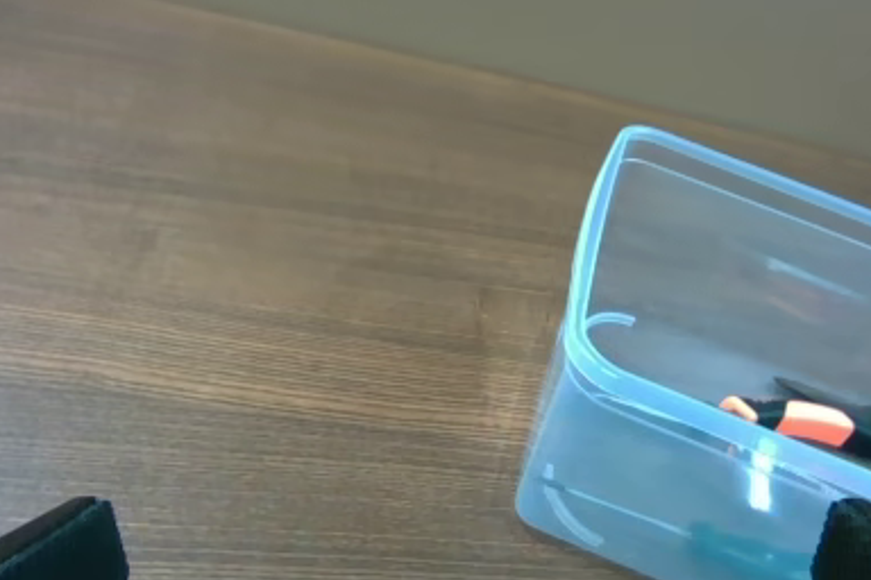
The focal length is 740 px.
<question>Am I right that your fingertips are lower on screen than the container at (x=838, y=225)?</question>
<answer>Yes.</answer>
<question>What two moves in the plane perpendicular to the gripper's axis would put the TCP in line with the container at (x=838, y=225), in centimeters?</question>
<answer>Go 17.5 cm right and 6.3 cm down.</answer>
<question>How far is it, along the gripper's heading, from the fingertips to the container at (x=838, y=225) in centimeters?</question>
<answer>Approximately 26.0 cm.</answer>
